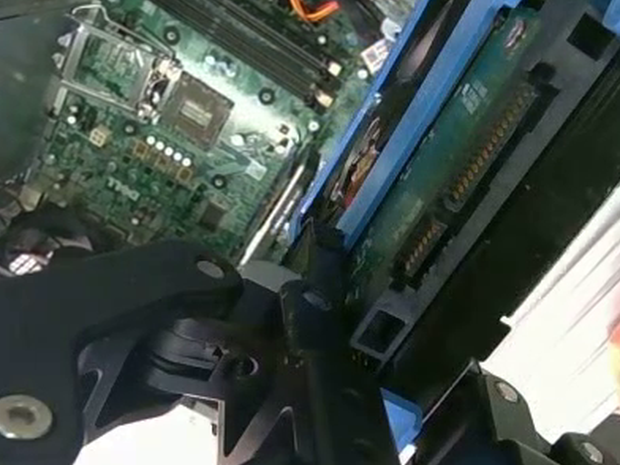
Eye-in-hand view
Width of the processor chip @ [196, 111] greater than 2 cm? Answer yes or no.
yes

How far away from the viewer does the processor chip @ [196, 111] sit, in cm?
Somewhere near 44.9 cm.

